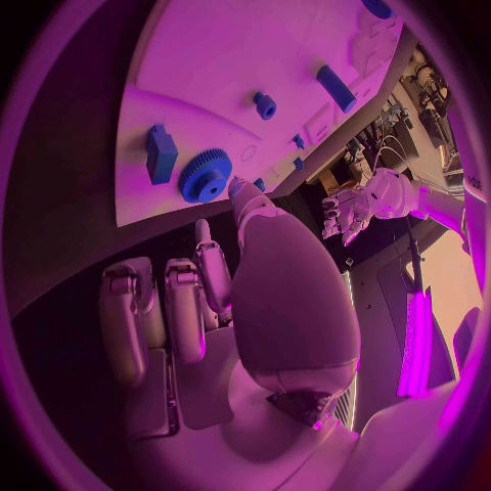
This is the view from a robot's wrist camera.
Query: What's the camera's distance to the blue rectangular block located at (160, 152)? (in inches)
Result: 2.4 in
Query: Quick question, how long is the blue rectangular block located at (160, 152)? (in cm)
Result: 3.3 cm
